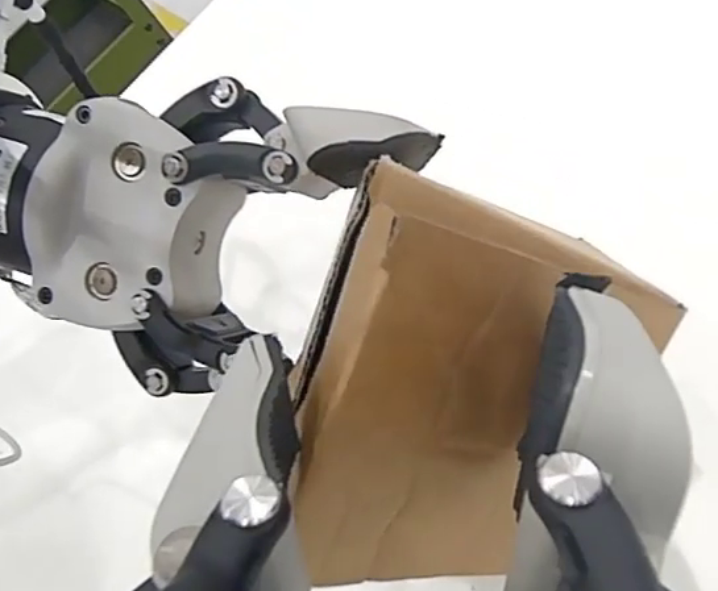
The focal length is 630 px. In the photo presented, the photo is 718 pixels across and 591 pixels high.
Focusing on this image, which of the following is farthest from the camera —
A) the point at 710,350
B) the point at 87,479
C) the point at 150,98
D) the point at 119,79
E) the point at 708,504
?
the point at 119,79

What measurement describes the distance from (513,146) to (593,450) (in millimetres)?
262

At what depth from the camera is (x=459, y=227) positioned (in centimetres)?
12.0

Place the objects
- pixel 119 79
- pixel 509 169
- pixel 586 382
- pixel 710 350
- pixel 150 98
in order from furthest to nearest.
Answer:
pixel 119 79 > pixel 150 98 > pixel 509 169 > pixel 710 350 > pixel 586 382

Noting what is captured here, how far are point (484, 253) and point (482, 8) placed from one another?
31.8 centimetres

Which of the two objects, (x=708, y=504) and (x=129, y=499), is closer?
(x=708, y=504)

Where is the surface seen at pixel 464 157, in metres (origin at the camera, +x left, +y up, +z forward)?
(-0.052, 0.073, 0.342)

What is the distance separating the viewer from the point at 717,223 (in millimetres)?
258

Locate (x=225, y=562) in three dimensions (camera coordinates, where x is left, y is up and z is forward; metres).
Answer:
(0.018, -0.034, 0.079)

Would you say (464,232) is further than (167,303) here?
No

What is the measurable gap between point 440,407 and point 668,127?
23.1 centimetres

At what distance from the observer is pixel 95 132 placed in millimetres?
212

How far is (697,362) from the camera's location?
0.776 ft

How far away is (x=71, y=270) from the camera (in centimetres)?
21.7

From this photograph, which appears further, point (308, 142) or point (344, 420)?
point (308, 142)

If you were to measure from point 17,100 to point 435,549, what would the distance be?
0.636 ft

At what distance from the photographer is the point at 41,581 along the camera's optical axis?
349 millimetres

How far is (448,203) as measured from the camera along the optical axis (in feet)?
0.396

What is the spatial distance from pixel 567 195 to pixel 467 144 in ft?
0.231

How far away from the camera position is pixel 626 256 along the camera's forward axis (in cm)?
27.2

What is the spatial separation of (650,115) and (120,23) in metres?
0.963

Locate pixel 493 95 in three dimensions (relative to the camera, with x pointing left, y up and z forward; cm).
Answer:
(-7.0, 11.0, 35.2)

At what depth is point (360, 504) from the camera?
131 mm
